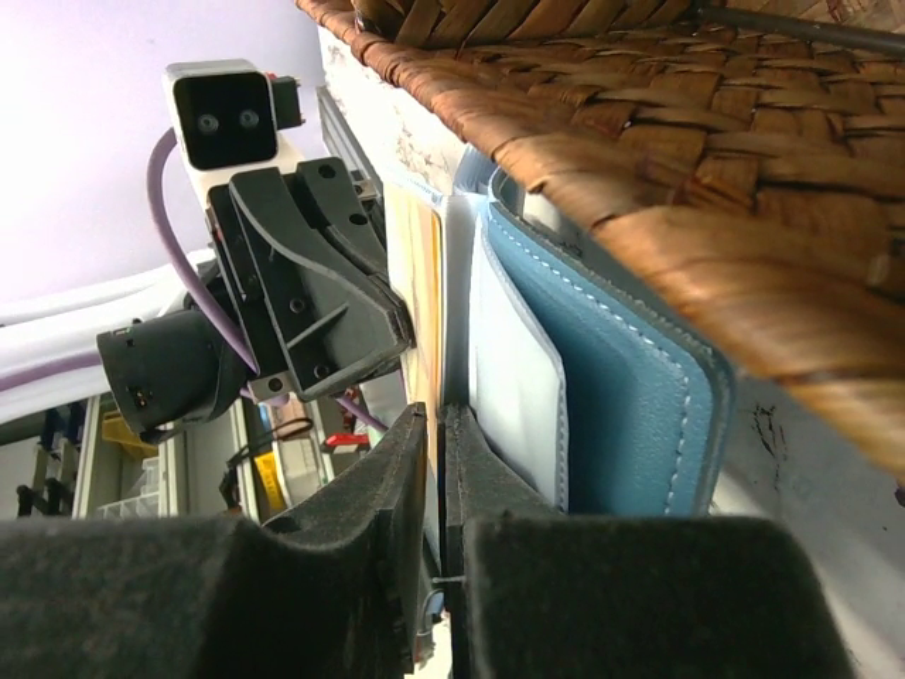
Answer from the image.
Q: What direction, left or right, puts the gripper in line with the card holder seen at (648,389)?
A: right
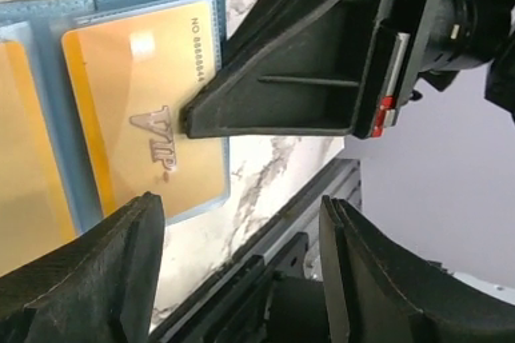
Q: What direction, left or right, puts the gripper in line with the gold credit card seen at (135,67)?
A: left
